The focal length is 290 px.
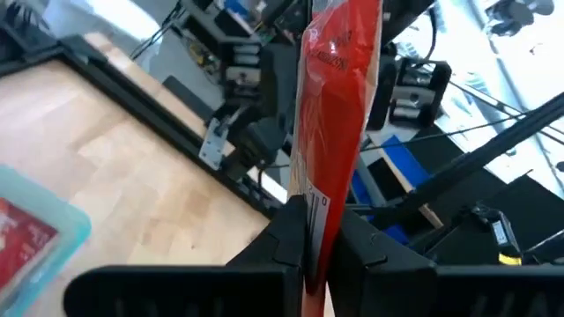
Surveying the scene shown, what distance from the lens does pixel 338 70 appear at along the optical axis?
0.225ft

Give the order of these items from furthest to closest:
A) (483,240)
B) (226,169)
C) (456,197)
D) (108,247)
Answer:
(456,197) > (483,240) > (226,169) > (108,247)

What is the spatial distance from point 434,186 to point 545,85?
3786mm

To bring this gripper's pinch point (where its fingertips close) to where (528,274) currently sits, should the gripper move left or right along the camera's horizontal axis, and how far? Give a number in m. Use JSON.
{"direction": "right", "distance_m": 0.020}

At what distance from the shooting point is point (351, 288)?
6.6cm

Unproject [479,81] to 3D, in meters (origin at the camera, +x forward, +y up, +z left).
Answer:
(3.727, 1.056, -2.578)

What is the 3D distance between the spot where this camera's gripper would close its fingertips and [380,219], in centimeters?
64.5

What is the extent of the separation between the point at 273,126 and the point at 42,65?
0.392m

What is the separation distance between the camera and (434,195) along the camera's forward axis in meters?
0.667

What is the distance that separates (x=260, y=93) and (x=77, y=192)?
0.284 metres

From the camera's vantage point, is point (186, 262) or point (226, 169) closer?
point (186, 262)

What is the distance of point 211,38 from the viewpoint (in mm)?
822

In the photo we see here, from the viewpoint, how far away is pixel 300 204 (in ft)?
0.306

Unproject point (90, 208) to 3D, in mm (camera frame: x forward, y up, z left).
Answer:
(354, -59, 243)

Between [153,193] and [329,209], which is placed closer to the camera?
[329,209]

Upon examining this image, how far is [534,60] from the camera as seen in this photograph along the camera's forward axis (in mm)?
3210

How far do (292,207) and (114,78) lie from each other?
56.4 centimetres

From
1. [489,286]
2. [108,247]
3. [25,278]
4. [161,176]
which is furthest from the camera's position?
[161,176]

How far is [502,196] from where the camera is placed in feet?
6.266

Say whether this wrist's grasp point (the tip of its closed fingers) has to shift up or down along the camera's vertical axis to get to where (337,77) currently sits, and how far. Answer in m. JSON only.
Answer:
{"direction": "up", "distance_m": 0.039}

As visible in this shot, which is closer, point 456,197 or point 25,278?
point 25,278

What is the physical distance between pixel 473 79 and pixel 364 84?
15.072ft

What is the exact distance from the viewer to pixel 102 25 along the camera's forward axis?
3.938ft

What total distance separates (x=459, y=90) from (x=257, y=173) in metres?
4.130

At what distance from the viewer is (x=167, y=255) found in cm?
39.9

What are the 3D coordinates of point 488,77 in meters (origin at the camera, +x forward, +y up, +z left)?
(3.640, 1.077, -2.632)

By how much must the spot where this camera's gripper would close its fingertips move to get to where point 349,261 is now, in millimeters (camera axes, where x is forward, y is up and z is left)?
(-43, -4, -5)
